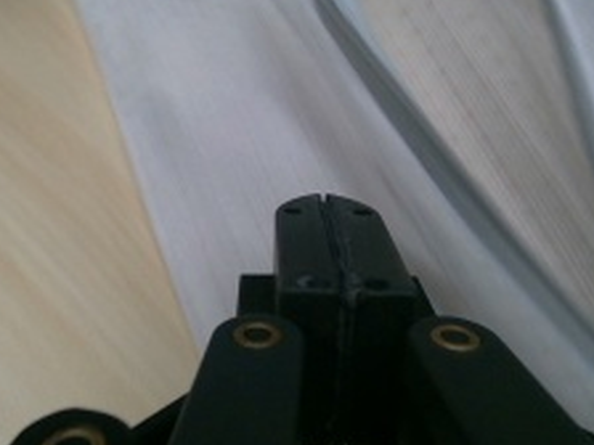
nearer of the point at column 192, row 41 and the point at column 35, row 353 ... point at column 35, row 353
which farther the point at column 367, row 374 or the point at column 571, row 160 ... point at column 571, row 160
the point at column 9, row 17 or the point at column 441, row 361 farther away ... point at column 9, row 17
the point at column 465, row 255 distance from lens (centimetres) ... 13
